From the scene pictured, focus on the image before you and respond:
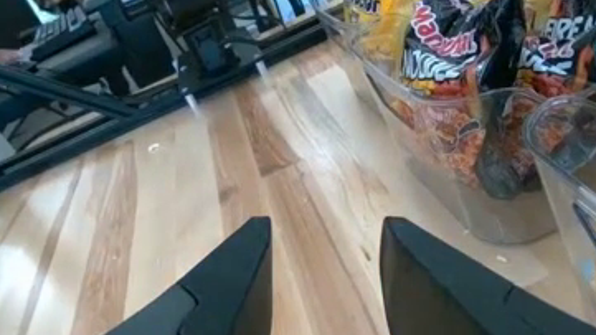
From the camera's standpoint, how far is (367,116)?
0.495 meters

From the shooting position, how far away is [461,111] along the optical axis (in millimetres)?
278

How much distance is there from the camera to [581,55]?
305 millimetres

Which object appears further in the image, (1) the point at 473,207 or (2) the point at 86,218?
(2) the point at 86,218

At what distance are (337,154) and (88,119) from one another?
0.472m

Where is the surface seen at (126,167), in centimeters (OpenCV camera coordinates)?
(-19.7, 0.0, 60.4)

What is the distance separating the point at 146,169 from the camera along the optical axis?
583 millimetres

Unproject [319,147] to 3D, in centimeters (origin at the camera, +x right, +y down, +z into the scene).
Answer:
(1.9, -1.8, 48.2)

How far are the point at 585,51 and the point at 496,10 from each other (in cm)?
6.1

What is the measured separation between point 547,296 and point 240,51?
56.3 cm

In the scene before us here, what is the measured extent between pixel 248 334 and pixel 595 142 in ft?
0.603

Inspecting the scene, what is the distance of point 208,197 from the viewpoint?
0.483m

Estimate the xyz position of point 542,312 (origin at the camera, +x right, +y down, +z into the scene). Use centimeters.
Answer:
(3.0, 1.8, 6.8)

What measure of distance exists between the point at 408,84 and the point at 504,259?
0.114 meters

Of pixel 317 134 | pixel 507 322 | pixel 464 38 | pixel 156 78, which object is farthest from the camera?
pixel 156 78

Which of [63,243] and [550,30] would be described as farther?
[63,243]

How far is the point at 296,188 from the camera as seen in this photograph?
441mm

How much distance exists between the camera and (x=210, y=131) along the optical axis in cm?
60.0

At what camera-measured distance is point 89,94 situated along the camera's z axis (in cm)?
72.5

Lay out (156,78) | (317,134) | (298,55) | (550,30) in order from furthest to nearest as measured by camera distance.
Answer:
(156,78) → (298,55) → (317,134) → (550,30)

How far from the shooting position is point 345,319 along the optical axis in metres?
0.312

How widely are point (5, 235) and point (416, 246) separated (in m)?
0.603

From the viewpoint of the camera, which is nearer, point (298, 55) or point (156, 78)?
point (298, 55)
